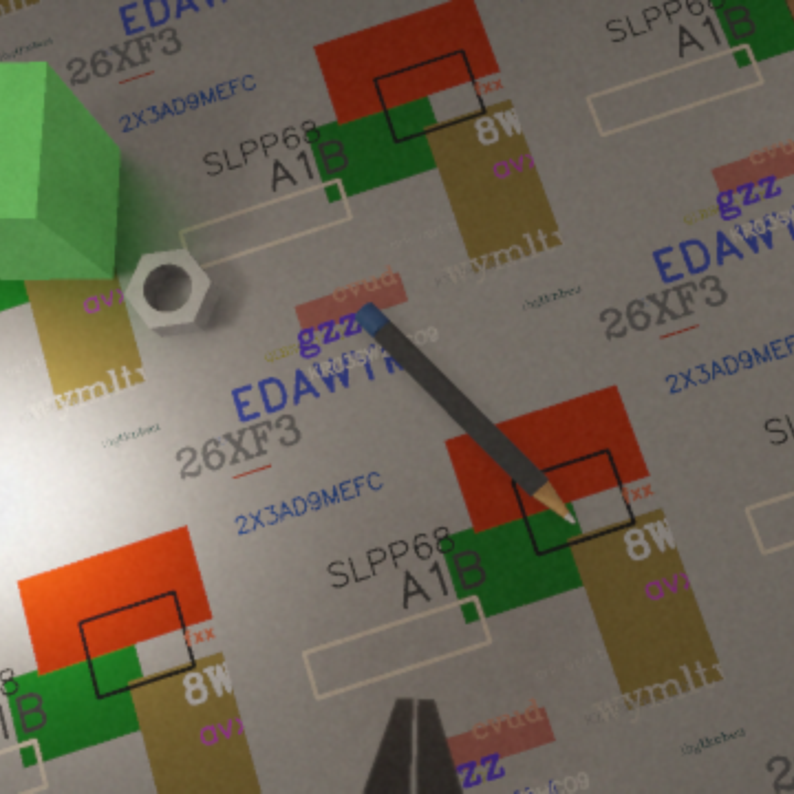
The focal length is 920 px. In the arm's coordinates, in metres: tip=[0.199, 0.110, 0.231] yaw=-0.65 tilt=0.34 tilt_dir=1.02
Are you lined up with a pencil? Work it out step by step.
Pencil: at (459, 406)
Where the gripper would land: (438, 608)
Error right in the image ~ 0.007 m
Error up in the image ~ 0.082 m
Image right, in the arm's axes = (cos(yaw), sin(yaw)) = (cos(-0.65), sin(-0.65)) = (0.796, -0.605)
Image up, in the arm's axes = (-sin(yaw), cos(yaw)) = (0.605, 0.796)
Move = error right * image right + error up * image up = 0.007 * (0.796, -0.605) + 0.082 * (0.605, 0.796) = (0.055, 0.061) m
Target = tip + move = (0.199, 0.110) + (0.055, 0.061) = (0.254, 0.171) m
Length of the move = sqrt(0.055**2 + 0.061**2) = 0.082 m
Lined up (within 0.02 m)? 0.082 >= 0.02, so no
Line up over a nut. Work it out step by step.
Nut: at (151, 283)
Where the gripper would land: (438, 608)
Error right in the image ~ -0.126 m
Error up in the image ~ 0.133 m
Image right, in the arm's axes = (cos(yaw), sin(yaw)) = (cos(-0.65), sin(-0.65)) = (0.796, -0.605)
Image up, in the arm's axes = (-sin(yaw), cos(yaw)) = (0.605, 0.796)
Move = error right * image right + error up * image up = -0.126 * (0.796, -0.605) + 0.133 * (0.605, 0.796) = (-0.020, 0.182) m
Target = tip + move = (0.199, 0.110) + (-0.020, 0.182) = (0.179, 0.292) m
Length of the move = sqrt((-0.020)**2 + 0.182**2) = 0.183 m
Already lined up (within 0.02 m)? 0.183 >= 0.02, so no
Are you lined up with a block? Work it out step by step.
Block: at (12, 170)
Where the gripper would land: (438, 608)
Error right in the image ~ -0.157 m
Error up in the image ~ 0.155 m
Image right, in the arm's axes = (cos(yaw), sin(yaw)) = (cos(-0.65), sin(-0.65)) = (0.796, -0.605)
Image up, in the arm's axes = (-sin(yaw), cos(yaw)) = (0.605, 0.796)
Move = error right * image right + error up * image up = -0.157 * (0.796, -0.605) + 0.155 * (0.605, 0.796) = (-0.031, 0.218) m
Target = tip + move = (0.199, 0.110) + (-0.031, 0.218) = (0.168, 0.328) m
Length of the move = sqrt((-0.031)**2 + 0.218**2) = 0.220 m
Lined up (within 0.02 m)? 0.220 >= 0.02, so no
